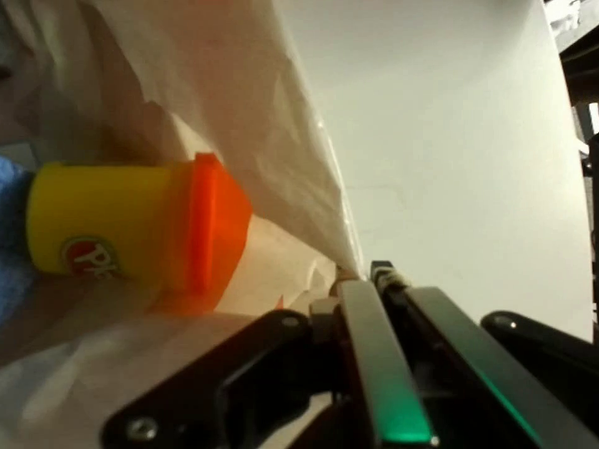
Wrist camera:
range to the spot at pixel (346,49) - 0.208 meters
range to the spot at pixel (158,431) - 0.076 meters
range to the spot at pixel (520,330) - 0.106 meters
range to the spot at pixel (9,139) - 0.162 meters
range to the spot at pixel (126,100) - 0.163 meters
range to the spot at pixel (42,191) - 0.135 meters
